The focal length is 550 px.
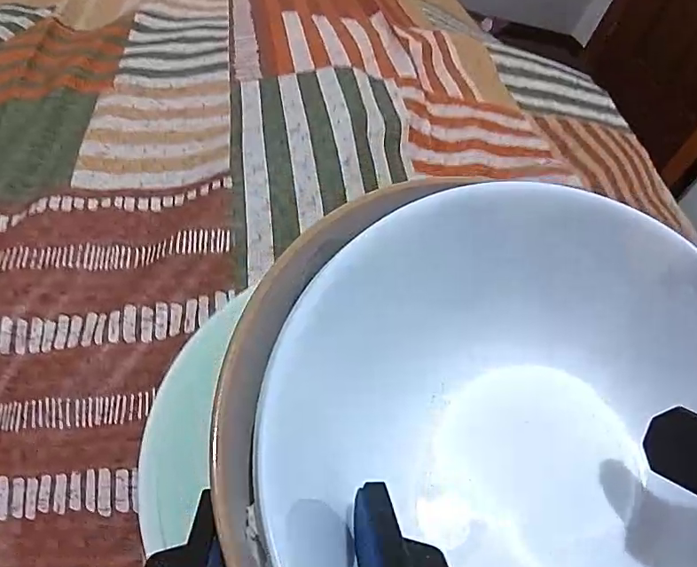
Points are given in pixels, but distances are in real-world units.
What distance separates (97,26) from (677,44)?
6.851 feet

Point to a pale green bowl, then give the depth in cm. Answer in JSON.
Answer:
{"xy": [175, 429], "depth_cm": 14.2}

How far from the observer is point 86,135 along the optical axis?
0.908 feet

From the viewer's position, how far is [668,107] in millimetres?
1782

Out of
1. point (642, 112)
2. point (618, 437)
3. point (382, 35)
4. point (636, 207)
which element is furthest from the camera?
point (642, 112)

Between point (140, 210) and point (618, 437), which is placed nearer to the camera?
point (618, 437)

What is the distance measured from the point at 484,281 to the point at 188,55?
29.4 centimetres

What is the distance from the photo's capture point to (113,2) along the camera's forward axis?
41.5 cm

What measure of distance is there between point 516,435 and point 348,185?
157 mm

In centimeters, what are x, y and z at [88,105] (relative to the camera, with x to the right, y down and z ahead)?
(-15.5, -11.5, 29.5)

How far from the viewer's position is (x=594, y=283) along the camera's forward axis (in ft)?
0.502

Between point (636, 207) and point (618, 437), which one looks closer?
point (618, 437)

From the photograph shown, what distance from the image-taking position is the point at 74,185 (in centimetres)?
25.1

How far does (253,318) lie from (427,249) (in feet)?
0.161

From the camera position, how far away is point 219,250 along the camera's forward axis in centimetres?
23.6

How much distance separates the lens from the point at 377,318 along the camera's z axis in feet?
0.424

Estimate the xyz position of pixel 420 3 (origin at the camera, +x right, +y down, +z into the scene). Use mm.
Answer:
(86, -320, 559)

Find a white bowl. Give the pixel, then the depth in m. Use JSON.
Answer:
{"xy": [520, 429], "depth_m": 0.149}

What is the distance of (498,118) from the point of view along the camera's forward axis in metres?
0.371
